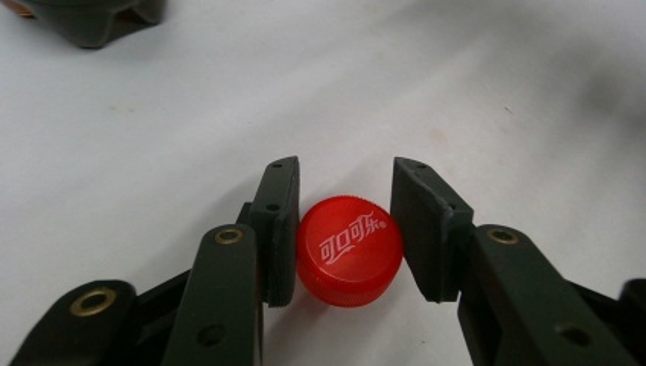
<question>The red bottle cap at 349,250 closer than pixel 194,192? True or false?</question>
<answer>true</answer>
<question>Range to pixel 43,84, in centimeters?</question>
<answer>11.3 cm</answer>
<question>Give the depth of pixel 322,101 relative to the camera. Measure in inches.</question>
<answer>5.5 in</answer>
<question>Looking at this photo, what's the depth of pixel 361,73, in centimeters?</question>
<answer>15.3 cm</answer>
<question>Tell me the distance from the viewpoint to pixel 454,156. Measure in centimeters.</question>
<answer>14.7 cm</answer>
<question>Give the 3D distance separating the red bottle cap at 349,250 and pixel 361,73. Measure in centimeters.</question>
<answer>9.5 cm</answer>
